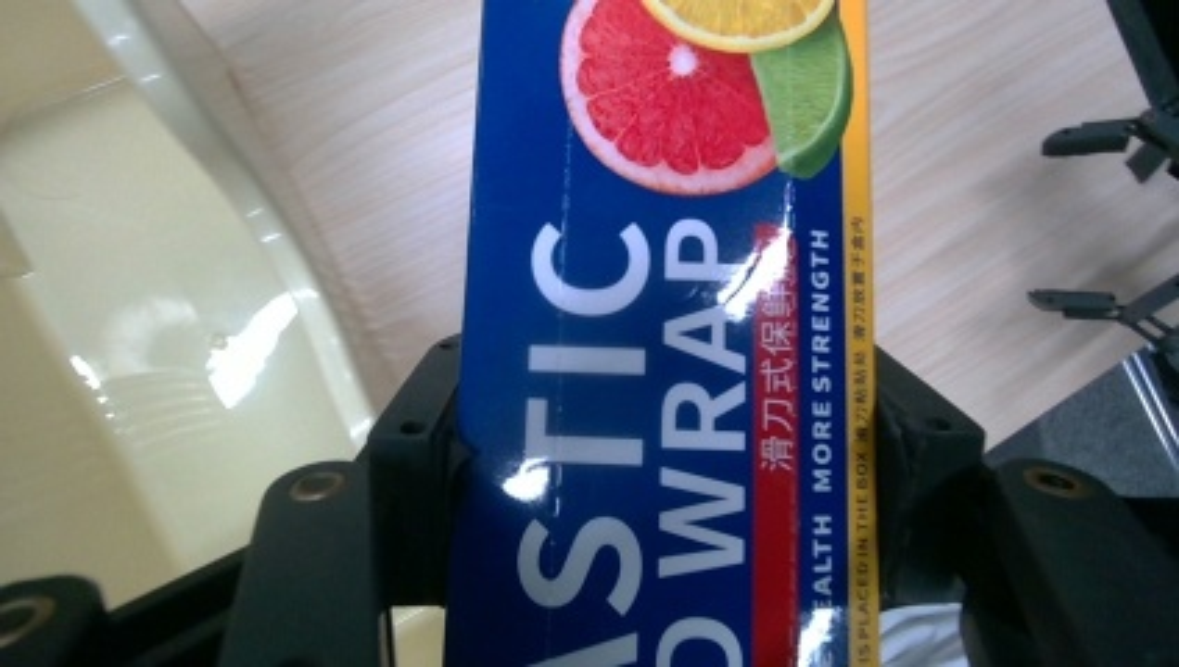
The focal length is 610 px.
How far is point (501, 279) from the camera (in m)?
0.079
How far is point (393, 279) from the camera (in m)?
0.330
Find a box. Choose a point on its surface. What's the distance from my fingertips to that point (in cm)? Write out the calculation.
Where the fingertips would meet: at (641, 373), depth ~ 11.4 cm
Box: at (654, 346), depth ~ 7.8 cm
Forward = object depth - fingertip depth = 7.8 - 11.4 = -3.6 cm
Right of the fingertips ~ -0.1 cm
Down from the fingertips ~ -0.6 cm
Total distance = sqrt(forward**2 + right**2 + down**2) = sqrt((-3.6)**2 + (-0.1)**2 + (-0.6)**2) = 3.7 cm
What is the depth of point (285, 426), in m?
0.323
